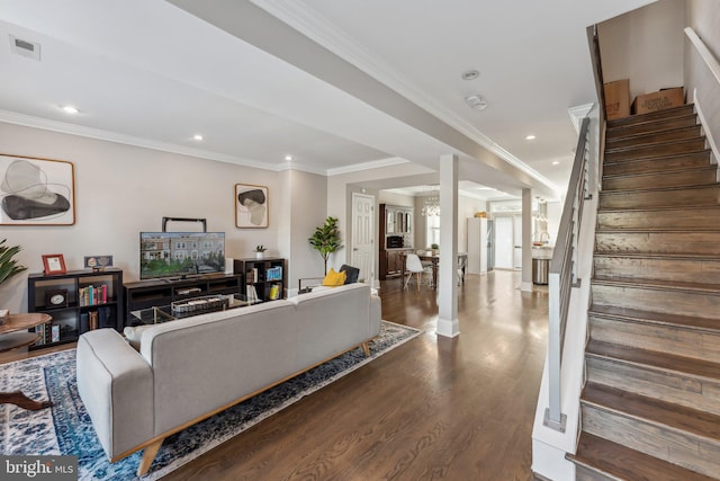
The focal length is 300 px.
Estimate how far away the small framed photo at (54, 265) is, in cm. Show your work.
Edge pixels: (43, 264), (65, 264)
True span ≈ 26.8 cm
Span in pixels = 65 − 43 = 22 px
Depth = focal length × true span / span in pixels = 300 × 26.8 / 22 = 365.5 cm
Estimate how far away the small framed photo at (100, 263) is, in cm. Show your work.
Edge pixels: (84, 263), (113, 262)
True span ≈ 38.3 cm
Span in pixels = √((113 − 84)² + (263 − 262)²) = 29 px
Depth = focal length × true span / span in pixels = 300 × 38.3 / 29 = 396.2 cm
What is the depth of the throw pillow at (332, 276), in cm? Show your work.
Edge pixels: (324, 277), (346, 277)
True span ≈ 29.6 cm
Span in pixels = 346 − 324 = 22 px
Depth = focal length × true span / span in pixels = 300 × 29.6 / 22 = 403.6 cm
